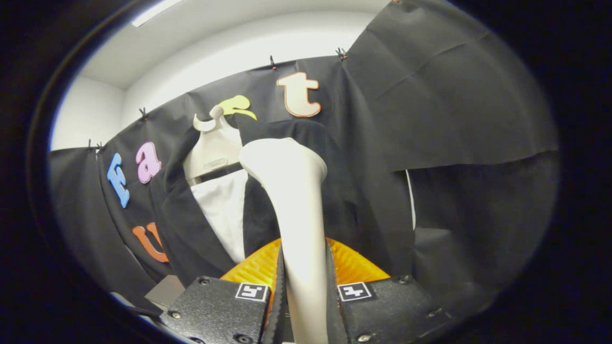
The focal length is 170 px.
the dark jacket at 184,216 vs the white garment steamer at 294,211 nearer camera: The white garment steamer
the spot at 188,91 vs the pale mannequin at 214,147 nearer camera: The pale mannequin at 214,147
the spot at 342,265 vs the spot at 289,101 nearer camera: The spot at 342,265
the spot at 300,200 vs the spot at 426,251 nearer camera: The spot at 300,200
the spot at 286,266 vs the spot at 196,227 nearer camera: The spot at 286,266
